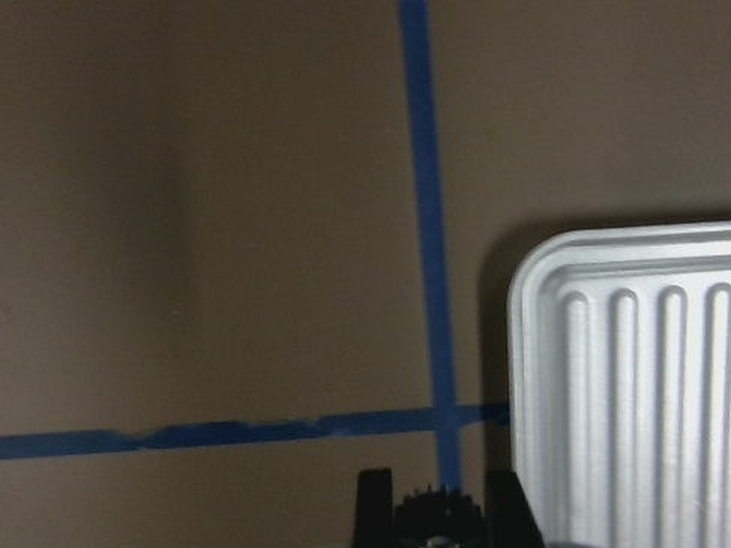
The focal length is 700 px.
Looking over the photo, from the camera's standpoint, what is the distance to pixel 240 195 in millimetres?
268

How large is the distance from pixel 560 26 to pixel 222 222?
0.486ft

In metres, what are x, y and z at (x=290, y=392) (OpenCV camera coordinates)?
(-0.030, 0.048, 0.284)

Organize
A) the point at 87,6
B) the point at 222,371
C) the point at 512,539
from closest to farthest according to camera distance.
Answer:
the point at 512,539 → the point at 87,6 → the point at 222,371

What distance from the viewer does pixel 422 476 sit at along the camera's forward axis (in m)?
0.293

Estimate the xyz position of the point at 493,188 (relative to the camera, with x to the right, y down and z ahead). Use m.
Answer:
(0.050, -0.033, 0.271)

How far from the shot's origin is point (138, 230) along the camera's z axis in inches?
10.59

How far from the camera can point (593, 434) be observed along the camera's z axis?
0.952ft

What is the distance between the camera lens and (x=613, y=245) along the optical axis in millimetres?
274

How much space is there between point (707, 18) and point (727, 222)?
7.9 centimetres

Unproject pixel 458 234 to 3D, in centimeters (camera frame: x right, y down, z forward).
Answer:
(3.7, -1.5, 27.3)

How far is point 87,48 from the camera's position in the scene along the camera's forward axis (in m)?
0.255

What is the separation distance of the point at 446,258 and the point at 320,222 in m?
0.051

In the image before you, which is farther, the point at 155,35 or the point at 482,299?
the point at 482,299

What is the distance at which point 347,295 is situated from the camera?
27.6 cm

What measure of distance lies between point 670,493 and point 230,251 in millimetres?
211

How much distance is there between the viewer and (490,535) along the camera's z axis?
0.476 ft

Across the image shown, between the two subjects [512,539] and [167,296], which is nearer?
[512,539]

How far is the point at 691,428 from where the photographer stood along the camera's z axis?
0.291m

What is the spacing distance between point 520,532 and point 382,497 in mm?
30

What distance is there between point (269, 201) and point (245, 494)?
0.122m

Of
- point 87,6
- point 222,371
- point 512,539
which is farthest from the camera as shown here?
point 222,371

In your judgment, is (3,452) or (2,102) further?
(3,452)
